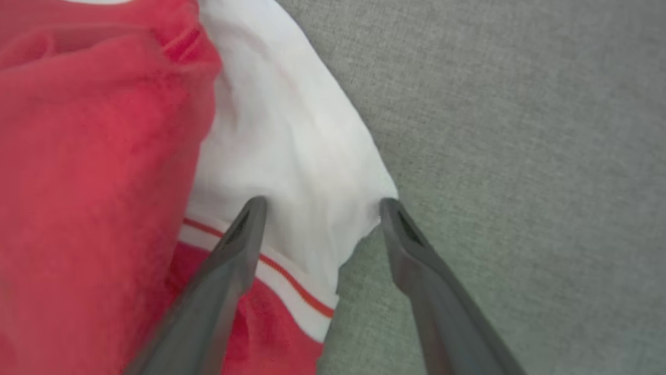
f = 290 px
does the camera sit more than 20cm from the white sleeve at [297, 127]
No

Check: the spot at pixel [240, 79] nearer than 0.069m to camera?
No

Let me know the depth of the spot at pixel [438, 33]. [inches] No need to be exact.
5in

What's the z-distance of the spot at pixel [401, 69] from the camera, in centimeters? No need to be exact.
12cm

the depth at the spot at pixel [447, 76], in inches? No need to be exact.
5in

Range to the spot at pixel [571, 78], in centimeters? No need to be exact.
12cm

